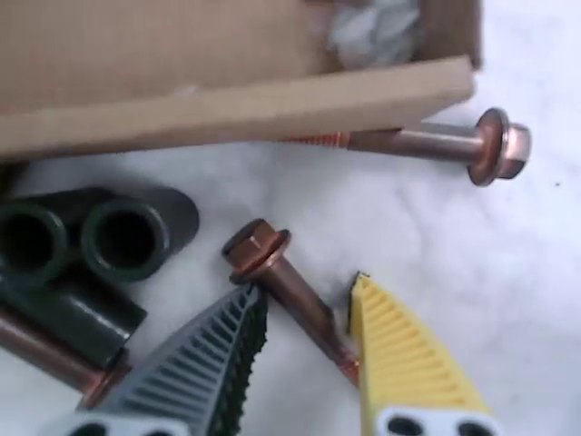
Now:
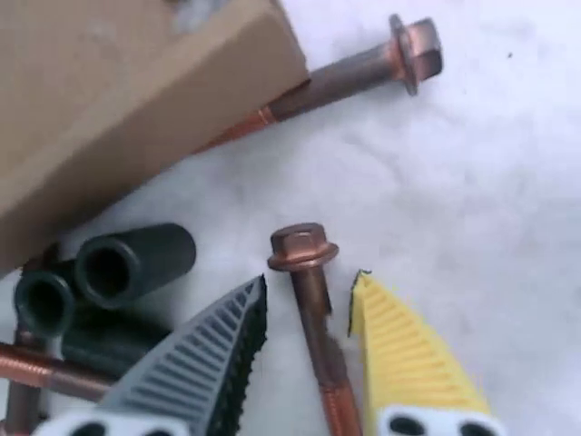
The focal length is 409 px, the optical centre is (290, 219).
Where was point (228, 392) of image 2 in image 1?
on the gripper
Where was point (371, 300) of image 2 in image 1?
moved
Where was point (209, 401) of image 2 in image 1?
on the gripper
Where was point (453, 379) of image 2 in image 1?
on the gripper
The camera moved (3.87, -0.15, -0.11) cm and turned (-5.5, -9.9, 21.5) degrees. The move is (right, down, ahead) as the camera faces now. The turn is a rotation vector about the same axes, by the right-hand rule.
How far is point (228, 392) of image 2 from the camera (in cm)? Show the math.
Same point in image 1: it moves with the camera, so can't triangulate
Depth by eye: about 9.1 cm
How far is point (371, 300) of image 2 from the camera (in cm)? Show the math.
Same point in image 1: it moved, so can't triangulate
Depth by eye: about 11.4 cm
